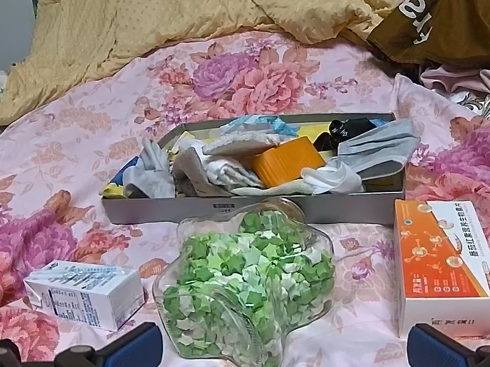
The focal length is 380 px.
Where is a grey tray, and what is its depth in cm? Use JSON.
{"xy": [246, 208], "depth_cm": 37.2}
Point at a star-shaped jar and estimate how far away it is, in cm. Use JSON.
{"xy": [249, 284], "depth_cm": 27.7}
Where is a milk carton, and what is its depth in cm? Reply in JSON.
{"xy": [87, 297], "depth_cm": 28.9}
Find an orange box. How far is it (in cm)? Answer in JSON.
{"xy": [447, 268], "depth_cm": 26.9}
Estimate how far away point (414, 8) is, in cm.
60.7
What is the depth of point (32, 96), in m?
0.661
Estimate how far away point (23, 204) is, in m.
0.400
